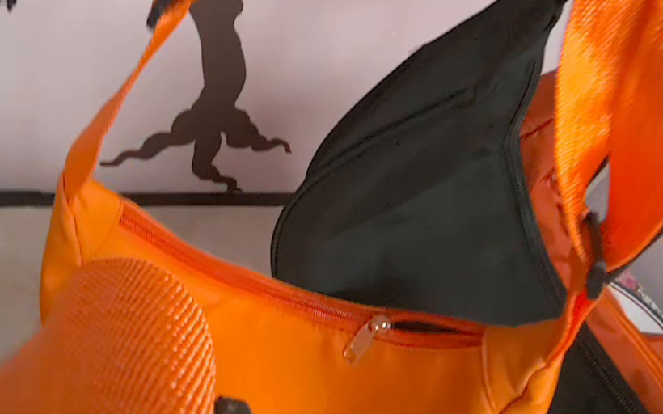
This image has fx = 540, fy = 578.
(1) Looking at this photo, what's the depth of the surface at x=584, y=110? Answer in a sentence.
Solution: The camera sees the surface at x=584, y=110 at a depth of 7.8 in.
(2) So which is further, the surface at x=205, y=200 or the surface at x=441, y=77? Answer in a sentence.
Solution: In terms of distance to the camera, between the surface at x=205, y=200 and the surface at x=441, y=77 the larger belongs to the surface at x=205, y=200.
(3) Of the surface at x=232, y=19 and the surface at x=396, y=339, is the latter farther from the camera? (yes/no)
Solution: No.
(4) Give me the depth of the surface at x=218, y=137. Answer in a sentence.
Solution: The surface at x=218, y=137 has a depth from the camera of 26.9 in.
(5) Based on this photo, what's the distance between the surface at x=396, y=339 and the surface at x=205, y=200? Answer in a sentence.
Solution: The real-world distance between the surface at x=396, y=339 and the surface at x=205, y=200 is approximately 18.1 in.
